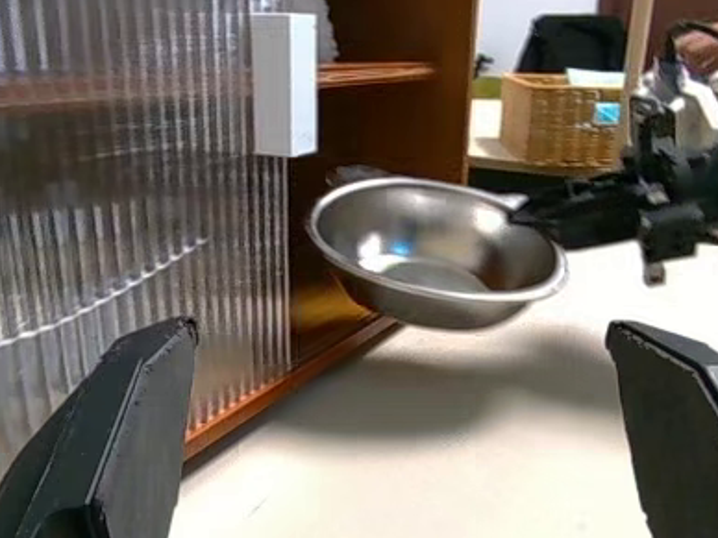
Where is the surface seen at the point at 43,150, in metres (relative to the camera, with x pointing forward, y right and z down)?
(0.241, -0.104, -0.039)

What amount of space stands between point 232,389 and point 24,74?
0.554 feet

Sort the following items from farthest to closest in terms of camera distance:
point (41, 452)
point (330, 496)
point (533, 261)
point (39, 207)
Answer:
1. point (533, 261)
2. point (330, 496)
3. point (39, 207)
4. point (41, 452)

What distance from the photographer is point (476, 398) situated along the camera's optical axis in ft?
1.307

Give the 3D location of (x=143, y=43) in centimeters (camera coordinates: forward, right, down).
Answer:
(27.1, -7.9, -8.3)

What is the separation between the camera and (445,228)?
457 millimetres

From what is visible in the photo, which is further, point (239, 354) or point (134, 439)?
point (239, 354)

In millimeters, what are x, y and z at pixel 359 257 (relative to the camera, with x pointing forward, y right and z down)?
(434, 0, -6)

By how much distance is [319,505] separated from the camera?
308mm

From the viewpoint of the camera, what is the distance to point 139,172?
278mm

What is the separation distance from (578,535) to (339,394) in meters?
0.152

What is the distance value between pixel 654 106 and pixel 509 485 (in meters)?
0.241

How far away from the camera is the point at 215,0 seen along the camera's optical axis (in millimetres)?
298

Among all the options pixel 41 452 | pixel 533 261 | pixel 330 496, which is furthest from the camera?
pixel 533 261

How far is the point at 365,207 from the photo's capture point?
1.465ft

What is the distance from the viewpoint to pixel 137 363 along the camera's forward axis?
0.286ft

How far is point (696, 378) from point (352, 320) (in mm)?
366

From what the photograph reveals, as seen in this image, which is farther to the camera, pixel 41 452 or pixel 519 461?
pixel 519 461

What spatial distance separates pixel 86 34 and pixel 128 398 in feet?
0.673

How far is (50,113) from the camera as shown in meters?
0.242

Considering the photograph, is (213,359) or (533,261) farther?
(533,261)

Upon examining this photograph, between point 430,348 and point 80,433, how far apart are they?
38.9 cm

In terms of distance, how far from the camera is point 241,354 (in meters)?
0.344
